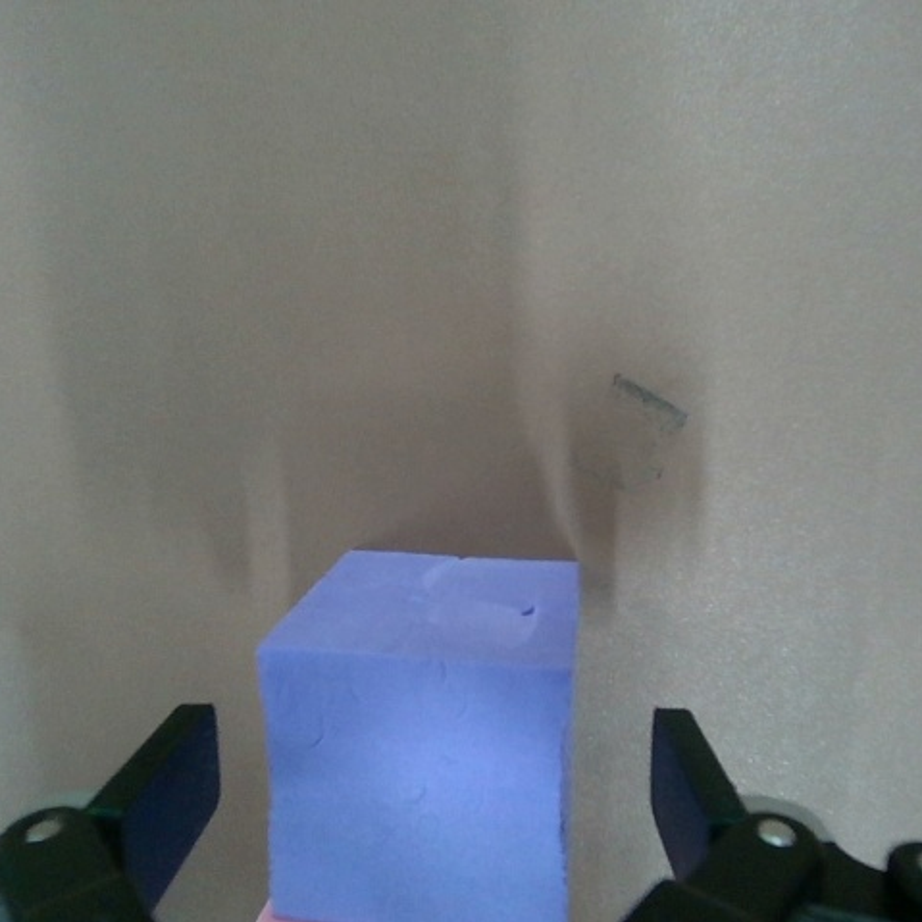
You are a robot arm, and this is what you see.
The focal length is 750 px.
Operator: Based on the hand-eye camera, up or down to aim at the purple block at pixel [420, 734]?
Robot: Up.
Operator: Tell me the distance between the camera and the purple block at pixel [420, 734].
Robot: 13.5 centimetres.
